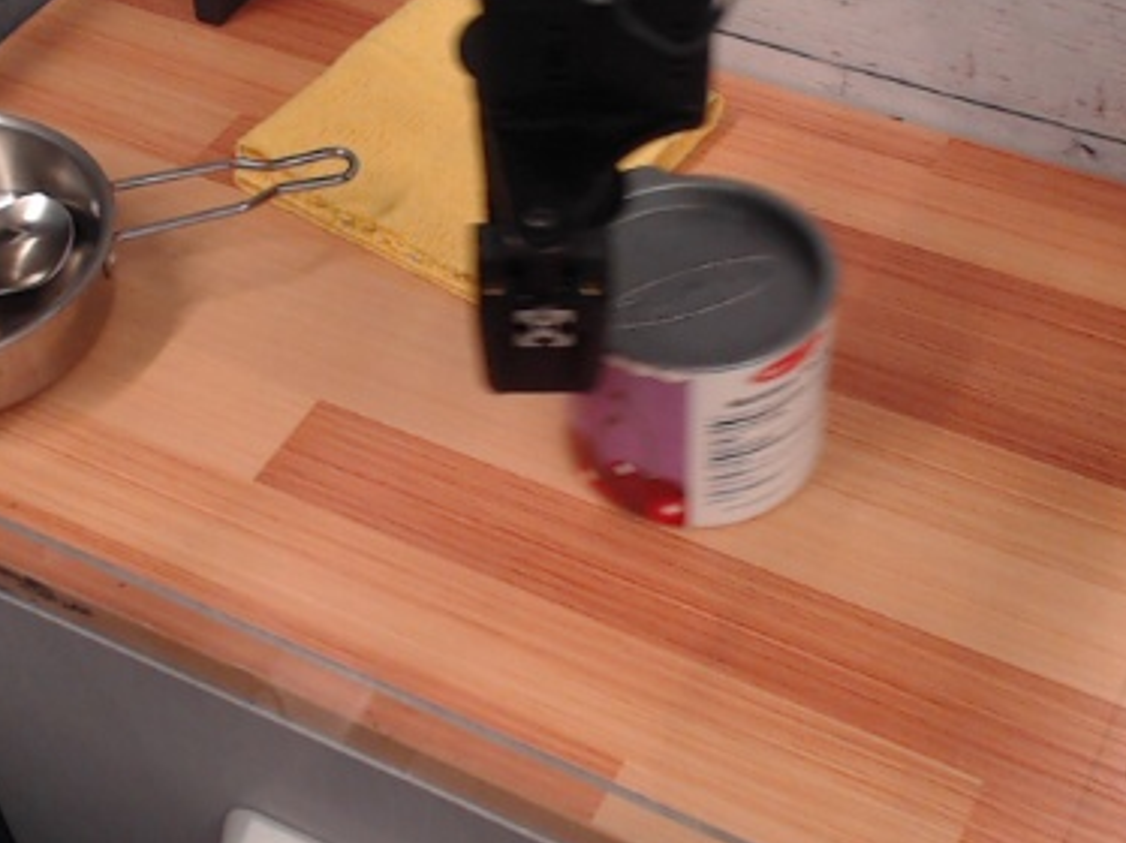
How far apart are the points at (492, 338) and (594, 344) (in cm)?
2.2
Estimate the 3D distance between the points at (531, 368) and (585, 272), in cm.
4.1
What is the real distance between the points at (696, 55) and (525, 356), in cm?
7.8
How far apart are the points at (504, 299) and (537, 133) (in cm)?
3.4
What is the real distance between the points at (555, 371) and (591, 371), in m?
0.011
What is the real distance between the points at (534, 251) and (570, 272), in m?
0.019
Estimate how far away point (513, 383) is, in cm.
40.7
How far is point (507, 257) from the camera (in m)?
0.367
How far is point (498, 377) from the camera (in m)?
0.397
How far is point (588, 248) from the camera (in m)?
0.368
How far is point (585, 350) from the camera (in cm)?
40.0
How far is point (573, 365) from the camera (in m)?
0.403
